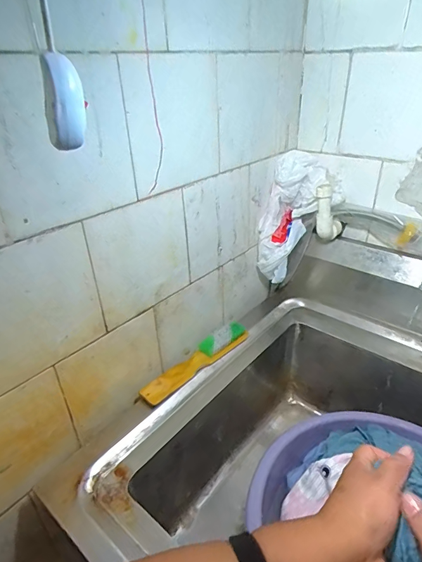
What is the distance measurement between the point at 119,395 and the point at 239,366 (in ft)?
0.617

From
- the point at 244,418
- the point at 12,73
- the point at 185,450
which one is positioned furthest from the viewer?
the point at 244,418

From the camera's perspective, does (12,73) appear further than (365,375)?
No

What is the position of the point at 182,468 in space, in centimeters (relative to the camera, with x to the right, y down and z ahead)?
(-4.3, 27.7, 53.8)

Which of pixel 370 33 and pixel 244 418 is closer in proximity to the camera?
pixel 370 33

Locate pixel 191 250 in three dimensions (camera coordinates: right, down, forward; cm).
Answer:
(-2.8, -4.4, 53.5)

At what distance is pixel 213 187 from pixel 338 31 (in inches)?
12.66

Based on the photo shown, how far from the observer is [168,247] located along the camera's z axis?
0.495m

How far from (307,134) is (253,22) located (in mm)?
212

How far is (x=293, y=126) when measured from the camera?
64.5 centimetres

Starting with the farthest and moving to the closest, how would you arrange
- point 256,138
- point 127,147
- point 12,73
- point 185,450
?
1. point 256,138
2. point 185,450
3. point 127,147
4. point 12,73

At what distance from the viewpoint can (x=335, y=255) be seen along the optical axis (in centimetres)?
65.5

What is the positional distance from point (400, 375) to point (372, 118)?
0.417 meters

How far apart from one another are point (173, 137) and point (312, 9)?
0.357 m

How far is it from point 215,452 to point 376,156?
21.76 inches

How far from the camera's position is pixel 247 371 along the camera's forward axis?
0.585 metres

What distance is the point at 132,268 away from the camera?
46.1 centimetres

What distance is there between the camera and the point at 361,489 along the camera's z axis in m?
0.324

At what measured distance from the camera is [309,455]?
55.7cm

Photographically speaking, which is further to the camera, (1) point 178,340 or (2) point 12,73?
(1) point 178,340

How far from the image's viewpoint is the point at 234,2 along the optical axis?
461 mm

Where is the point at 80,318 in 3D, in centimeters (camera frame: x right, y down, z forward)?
(-15.2, 4.4, 42.3)

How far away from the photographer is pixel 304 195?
65.2 centimetres
